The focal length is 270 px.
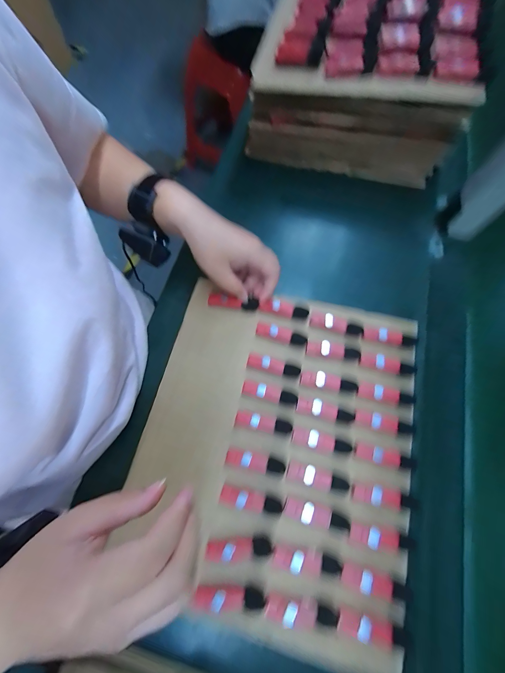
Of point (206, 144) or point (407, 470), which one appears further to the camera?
point (206, 144)

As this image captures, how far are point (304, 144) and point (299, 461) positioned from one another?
0.46m

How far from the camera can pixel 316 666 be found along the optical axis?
0.24 m

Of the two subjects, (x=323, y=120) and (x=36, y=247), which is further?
(x=323, y=120)

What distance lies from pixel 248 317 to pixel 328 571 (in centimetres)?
28.0

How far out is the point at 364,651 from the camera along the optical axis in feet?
0.79

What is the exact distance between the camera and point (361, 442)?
0.30 m

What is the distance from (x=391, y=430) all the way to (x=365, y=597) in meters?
0.15

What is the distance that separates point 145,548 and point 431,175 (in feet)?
1.85

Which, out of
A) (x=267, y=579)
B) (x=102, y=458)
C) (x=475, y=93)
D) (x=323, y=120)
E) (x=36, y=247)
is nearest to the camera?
(x=36, y=247)

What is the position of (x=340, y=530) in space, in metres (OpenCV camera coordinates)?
(0.088, 0.195, 0.274)

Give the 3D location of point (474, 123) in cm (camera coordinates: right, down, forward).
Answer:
(27.9, -26.7, 34.4)

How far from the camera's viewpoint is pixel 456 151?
1.251 feet

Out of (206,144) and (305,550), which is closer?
(305,550)

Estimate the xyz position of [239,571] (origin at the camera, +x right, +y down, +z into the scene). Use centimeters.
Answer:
(-1.2, 22.5, 26.0)

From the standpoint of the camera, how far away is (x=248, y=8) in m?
0.81

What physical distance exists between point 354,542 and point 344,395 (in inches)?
5.64

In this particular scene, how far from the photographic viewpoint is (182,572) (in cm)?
16.0

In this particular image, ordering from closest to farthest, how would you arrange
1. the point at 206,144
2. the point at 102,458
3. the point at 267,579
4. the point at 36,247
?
the point at 36,247 < the point at 267,579 < the point at 102,458 < the point at 206,144

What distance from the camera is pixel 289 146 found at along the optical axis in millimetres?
434

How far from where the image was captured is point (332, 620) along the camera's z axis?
0.805 ft

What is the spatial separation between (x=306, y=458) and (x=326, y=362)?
11.2cm

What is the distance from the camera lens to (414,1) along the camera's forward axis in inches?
15.19
